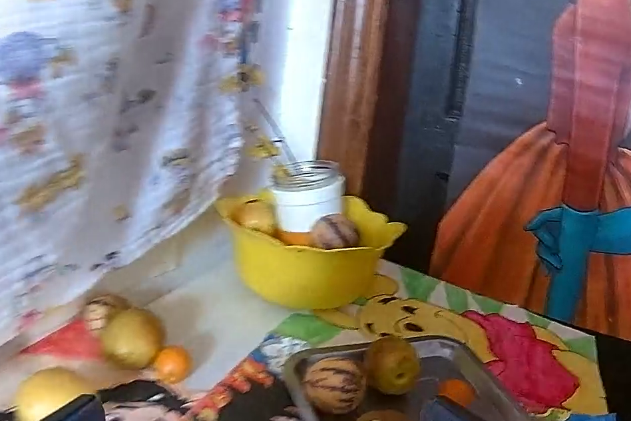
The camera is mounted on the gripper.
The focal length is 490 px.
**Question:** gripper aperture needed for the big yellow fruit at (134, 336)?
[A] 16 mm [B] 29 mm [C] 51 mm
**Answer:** [C] 51 mm

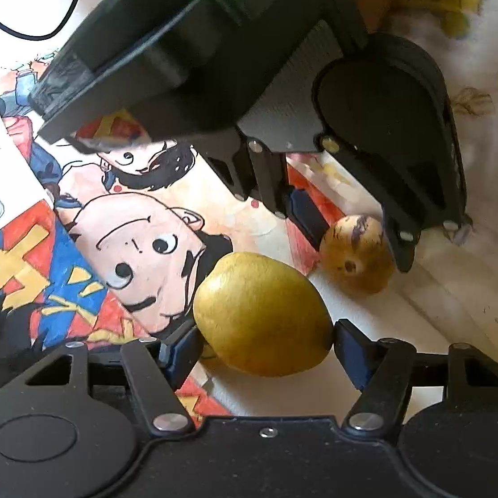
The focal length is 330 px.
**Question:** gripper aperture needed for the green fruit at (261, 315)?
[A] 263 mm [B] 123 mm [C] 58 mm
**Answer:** [C] 58 mm

